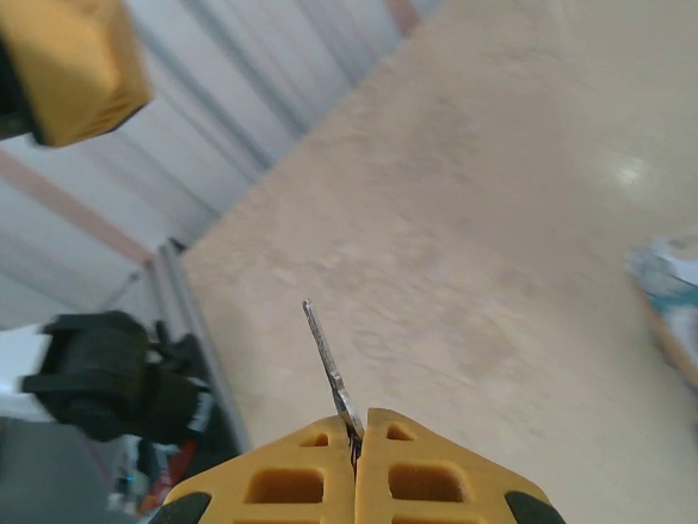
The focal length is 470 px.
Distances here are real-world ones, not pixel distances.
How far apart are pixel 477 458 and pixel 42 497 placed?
0.63 meters

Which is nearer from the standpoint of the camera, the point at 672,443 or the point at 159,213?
the point at 672,443

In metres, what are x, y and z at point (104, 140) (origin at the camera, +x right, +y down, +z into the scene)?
(-0.309, -0.154, 0.596)

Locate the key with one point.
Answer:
[331,363]

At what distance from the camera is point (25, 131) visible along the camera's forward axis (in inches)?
7.07

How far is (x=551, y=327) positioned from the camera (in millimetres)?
315

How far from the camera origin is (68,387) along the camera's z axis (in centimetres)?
33.4

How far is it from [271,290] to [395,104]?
267 mm

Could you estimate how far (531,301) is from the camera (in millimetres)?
333

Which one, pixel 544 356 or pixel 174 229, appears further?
pixel 174 229

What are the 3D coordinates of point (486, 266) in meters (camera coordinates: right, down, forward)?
(0.108, 0.004, 0.370)

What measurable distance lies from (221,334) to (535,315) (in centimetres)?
32.5

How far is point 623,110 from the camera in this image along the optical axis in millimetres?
379

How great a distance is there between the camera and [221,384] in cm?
45.7

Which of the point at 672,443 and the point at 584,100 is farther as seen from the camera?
the point at 584,100

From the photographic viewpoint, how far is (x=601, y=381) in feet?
0.92

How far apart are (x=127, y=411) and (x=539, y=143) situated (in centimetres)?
40.7

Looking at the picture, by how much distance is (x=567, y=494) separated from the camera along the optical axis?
10.17 inches
